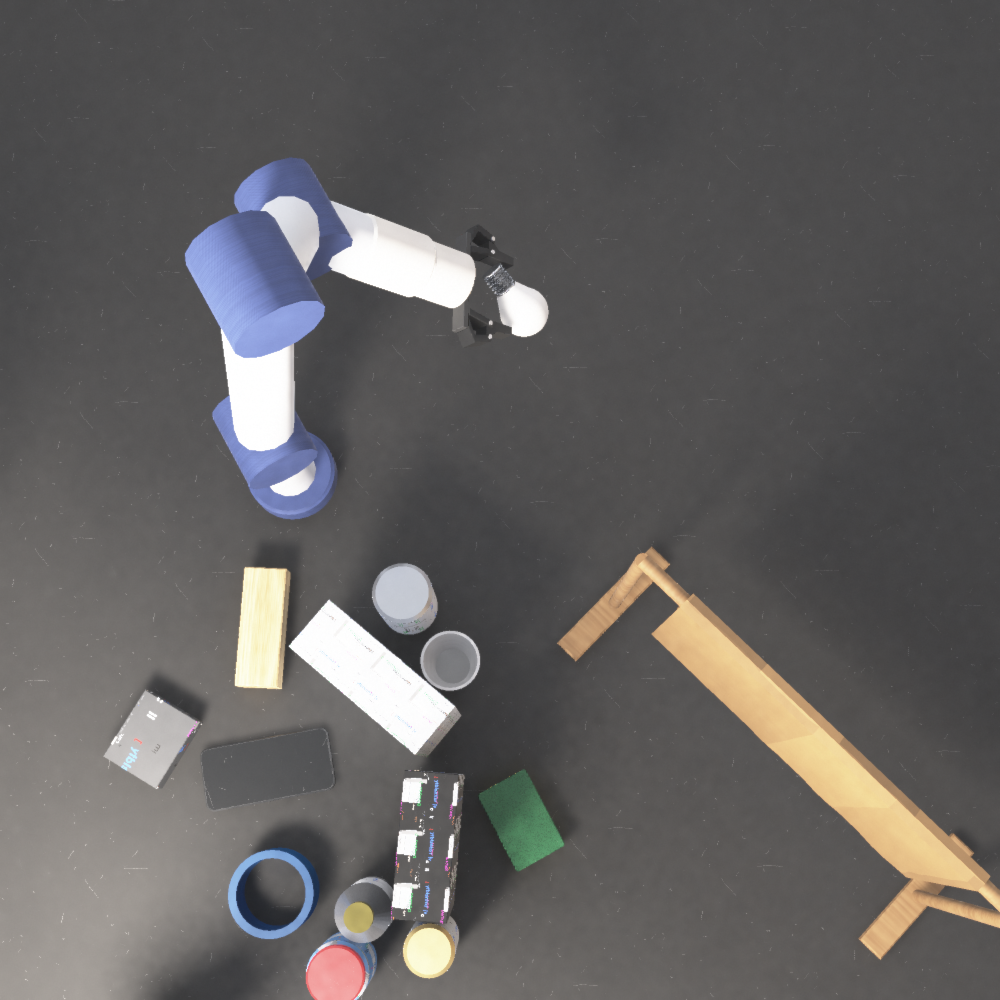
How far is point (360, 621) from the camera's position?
1.495 m

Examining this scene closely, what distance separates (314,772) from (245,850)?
116 millimetres

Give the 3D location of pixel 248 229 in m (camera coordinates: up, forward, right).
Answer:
(0.209, 0.981, -0.194)

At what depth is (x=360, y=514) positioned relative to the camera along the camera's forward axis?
4.994 feet

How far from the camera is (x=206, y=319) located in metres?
1.574

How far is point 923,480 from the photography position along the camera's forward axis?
1531 millimetres

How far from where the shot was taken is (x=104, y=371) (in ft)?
5.118

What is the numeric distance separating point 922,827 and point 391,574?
593 mm

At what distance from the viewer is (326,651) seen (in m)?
1.275

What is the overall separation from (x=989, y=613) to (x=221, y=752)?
0.910 m

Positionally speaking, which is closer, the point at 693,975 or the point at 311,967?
the point at 311,967

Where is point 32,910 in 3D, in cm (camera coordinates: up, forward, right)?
(-46.1, 142.7, -52.5)

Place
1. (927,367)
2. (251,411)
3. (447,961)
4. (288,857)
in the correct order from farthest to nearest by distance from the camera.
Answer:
(927,367)
(288,857)
(447,961)
(251,411)

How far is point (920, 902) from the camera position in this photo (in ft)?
4.576

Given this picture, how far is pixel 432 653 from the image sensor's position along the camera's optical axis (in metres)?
1.449

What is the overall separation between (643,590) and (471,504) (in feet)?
0.750

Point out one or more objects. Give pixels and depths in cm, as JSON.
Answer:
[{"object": "can", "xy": [405, 598], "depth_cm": 137.8}, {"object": "box", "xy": [153, 739], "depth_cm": 143.9}]

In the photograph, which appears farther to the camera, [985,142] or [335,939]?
[985,142]
